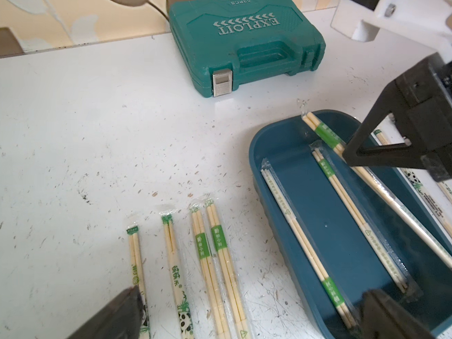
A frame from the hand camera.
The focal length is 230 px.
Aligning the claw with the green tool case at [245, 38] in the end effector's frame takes 1.3 centimetres left and 10.0 centimetres up.
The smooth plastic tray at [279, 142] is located 23.9 centimetres from the end effector's fingertips.
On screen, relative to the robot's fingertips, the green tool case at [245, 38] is higher.
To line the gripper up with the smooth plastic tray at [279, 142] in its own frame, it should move 3.7 centimetres right and 2.2 centimetres down.
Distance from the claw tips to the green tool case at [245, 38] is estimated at 38.8 centimetres.
